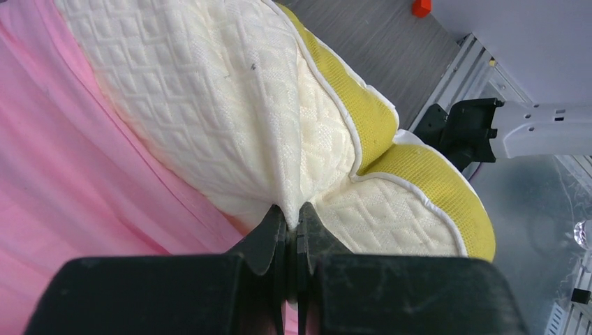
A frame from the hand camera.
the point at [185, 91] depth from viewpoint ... 14.3 centimeters.
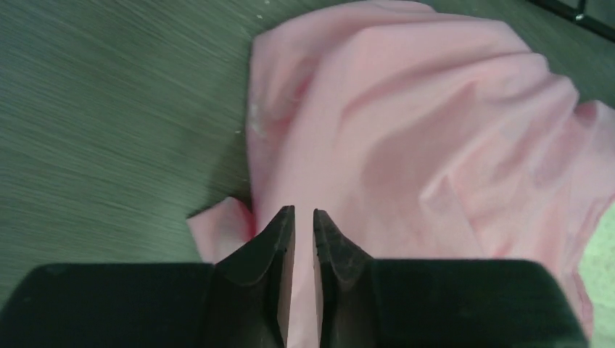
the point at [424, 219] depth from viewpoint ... 26.6 centimeters.
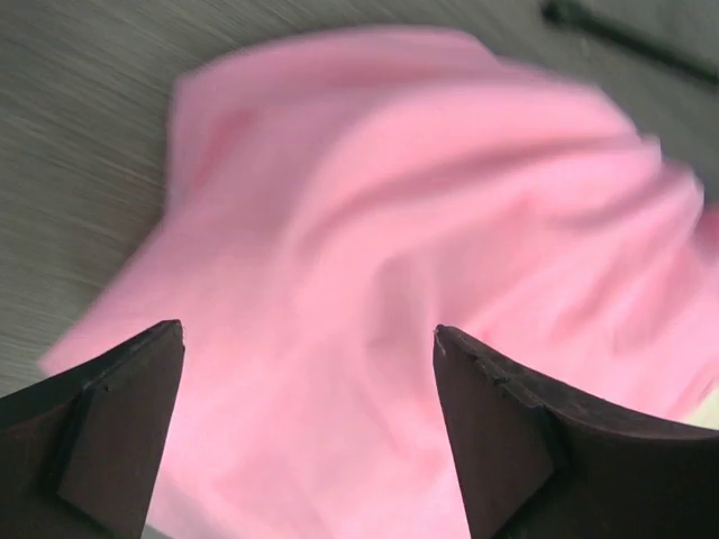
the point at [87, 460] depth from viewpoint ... 8.3 centimeters.
